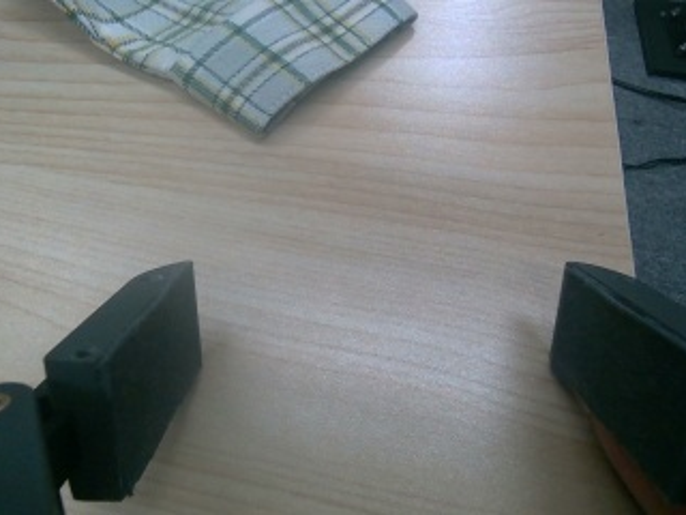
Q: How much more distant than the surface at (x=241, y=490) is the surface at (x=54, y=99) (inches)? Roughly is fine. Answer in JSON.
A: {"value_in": 2}
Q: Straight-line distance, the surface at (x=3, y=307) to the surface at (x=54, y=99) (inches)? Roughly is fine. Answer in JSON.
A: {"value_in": 3}
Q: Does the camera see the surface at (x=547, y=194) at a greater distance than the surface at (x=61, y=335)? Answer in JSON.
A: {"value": true}
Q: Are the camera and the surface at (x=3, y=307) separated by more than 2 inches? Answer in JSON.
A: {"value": true}
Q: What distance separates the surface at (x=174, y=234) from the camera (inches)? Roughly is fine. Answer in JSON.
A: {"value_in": 5}
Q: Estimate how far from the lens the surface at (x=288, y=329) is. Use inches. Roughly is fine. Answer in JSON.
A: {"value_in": 4}
